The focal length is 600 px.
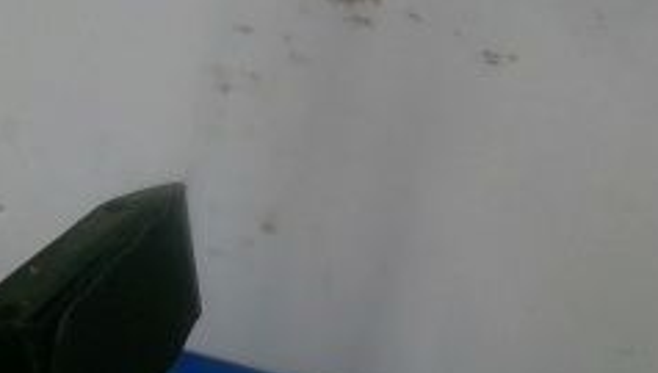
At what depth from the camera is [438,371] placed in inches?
12.43

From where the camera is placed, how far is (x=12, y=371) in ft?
0.21

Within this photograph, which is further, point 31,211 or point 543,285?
point 31,211

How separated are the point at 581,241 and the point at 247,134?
18.1 cm

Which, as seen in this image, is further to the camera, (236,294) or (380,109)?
(236,294)

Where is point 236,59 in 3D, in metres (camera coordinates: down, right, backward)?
(-0.065, -0.046, -0.317)

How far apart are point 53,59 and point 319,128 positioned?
0.488ft

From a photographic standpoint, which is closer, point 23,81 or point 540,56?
point 540,56

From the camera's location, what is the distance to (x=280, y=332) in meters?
0.33

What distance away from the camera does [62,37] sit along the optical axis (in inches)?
13.24

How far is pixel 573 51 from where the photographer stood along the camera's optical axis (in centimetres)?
28.0

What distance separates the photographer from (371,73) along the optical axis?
0.30 meters

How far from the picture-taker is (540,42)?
28.3 cm

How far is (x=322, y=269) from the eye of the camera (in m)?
0.32

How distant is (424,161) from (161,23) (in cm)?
15.4

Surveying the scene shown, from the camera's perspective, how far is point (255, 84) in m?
0.32

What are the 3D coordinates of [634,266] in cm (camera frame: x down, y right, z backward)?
(4.1, 15.4, -28.7)

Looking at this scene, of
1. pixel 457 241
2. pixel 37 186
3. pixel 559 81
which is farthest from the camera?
pixel 37 186

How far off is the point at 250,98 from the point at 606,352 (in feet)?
0.74

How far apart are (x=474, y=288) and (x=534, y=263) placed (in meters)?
0.03

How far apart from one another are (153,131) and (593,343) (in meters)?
0.26

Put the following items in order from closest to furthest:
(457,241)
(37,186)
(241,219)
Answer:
(457,241), (241,219), (37,186)

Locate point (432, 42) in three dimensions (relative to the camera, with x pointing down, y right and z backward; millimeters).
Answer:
(-71, 52, -294)
